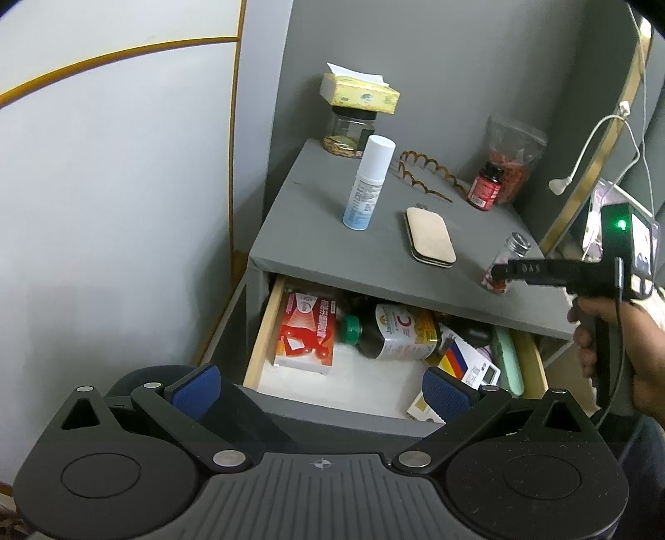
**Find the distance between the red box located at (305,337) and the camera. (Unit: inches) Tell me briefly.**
Maybe 16.5 inches.

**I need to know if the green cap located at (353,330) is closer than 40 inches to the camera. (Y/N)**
Y

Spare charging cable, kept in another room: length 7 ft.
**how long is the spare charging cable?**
The spare charging cable is 7 ft long.

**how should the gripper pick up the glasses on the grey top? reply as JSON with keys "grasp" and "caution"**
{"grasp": "pinch lightly by the frame", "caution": "don't squeeze the lenses or bend the arms"}

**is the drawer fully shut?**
No, the drawer is pulled open.

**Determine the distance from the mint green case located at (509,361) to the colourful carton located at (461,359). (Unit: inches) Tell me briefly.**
Around 3.7 inches, point to point.

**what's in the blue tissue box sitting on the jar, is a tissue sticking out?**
The box is yellow; yes, a tissue sticks out.

